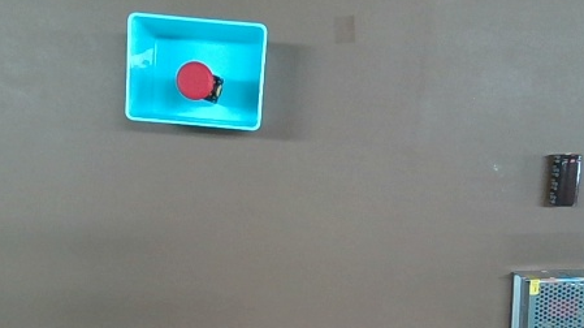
**Question:** How wide is the red button seen at [195, 80], so I know how far to open the claw? I need it in centimetres. Format: JSON
**Answer:** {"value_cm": 3.8}

**Question:** How far back from the lens is the blue bin seen at [164, 43]? I need it in centimetres. Format: JSON
**Answer:** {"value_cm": 58.9}

